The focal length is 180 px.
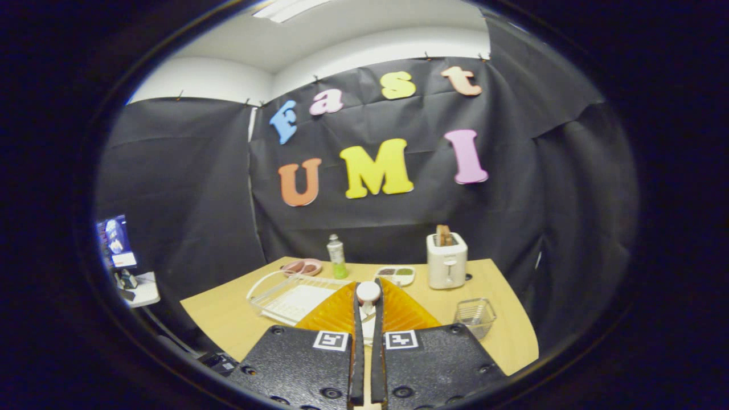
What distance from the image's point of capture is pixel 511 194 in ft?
2.402

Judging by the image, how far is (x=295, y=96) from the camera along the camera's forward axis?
104.7 cm

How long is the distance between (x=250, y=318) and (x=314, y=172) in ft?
3.007

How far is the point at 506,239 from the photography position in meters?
0.752

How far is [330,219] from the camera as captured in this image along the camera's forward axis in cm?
101.4

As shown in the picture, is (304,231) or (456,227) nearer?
(456,227)

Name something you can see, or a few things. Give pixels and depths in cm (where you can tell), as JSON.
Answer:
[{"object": "white toaster", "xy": [447, 261], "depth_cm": 51.8}, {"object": "pink shallow plate", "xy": [302, 266], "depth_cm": 83.9}, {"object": "spoon", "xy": [368, 291], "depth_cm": 11.1}, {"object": "light wooden tabletop", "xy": [228, 319]}, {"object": "small green-and-white bottle", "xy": [336, 257], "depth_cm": 72.2}, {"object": "white divided dish", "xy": [395, 275], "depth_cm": 69.7}]

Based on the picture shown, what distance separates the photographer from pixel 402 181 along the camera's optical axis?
904 millimetres

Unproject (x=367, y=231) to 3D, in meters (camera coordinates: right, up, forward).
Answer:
(-0.015, -0.134, 0.961)

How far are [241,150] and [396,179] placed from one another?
1160 mm

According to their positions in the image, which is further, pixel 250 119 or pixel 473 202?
pixel 250 119

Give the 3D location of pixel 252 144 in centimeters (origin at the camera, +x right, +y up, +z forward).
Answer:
(-93.6, 59.3, 114.7)

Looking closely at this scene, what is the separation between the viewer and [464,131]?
2.574 ft

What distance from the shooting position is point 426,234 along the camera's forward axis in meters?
0.881

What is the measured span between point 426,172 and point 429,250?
1.567ft

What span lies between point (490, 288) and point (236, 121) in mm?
1884

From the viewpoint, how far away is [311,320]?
7.8 centimetres

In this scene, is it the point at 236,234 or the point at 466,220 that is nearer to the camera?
the point at 466,220
